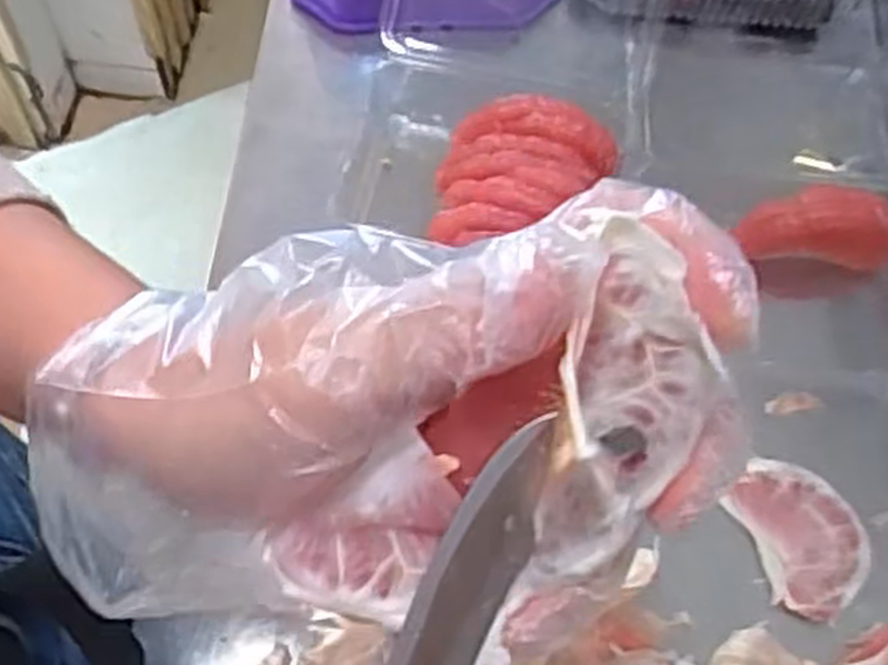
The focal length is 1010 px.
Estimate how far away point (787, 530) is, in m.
0.524
